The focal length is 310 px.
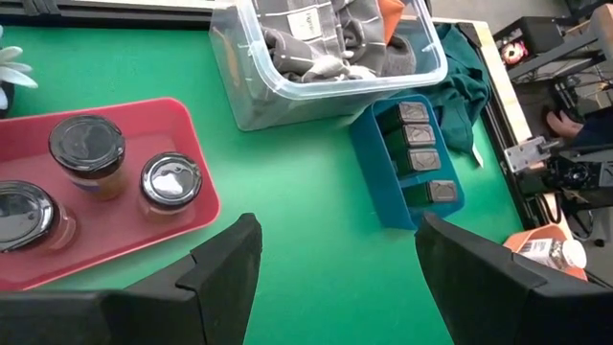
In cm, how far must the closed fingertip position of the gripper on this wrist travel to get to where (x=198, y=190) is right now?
17.1

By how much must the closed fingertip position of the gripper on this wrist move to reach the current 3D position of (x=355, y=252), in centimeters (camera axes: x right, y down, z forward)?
(5.5, 8.9, 32.3)

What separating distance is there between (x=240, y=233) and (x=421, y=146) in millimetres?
386

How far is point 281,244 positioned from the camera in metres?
0.384

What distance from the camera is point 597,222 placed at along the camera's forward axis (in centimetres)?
235.2

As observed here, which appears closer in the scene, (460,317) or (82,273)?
(460,317)

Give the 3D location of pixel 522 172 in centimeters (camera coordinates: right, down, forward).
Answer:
(45.6, -0.7, 65.7)

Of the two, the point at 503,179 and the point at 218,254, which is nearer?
the point at 218,254

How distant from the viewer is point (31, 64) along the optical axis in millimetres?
303

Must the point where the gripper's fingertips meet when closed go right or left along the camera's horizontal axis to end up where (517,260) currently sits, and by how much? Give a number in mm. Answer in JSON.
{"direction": "right", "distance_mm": 37}

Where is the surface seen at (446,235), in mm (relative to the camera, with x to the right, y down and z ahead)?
(38, 17, 86)

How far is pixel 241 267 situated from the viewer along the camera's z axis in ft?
0.270

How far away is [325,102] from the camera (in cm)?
36.8

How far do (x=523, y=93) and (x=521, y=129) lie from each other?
6.261 ft

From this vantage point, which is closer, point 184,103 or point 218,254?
point 218,254

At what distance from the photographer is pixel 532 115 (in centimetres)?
226.9

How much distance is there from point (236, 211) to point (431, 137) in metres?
0.284

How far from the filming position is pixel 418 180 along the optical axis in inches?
18.80

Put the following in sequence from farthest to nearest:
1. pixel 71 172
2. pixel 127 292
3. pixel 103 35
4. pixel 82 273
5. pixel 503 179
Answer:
pixel 503 179
pixel 103 35
pixel 82 273
pixel 71 172
pixel 127 292

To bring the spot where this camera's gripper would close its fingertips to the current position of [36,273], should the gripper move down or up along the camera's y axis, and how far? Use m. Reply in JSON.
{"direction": "down", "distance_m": 0.067}

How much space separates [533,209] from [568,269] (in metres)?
0.157

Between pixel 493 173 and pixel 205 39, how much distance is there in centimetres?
59.6

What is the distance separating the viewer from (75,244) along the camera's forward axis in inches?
11.21

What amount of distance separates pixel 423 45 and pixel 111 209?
404 mm

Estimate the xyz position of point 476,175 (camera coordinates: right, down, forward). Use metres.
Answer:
(0.330, 0.001, 0.609)

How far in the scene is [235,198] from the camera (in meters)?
0.370

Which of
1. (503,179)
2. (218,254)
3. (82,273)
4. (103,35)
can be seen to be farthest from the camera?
(503,179)
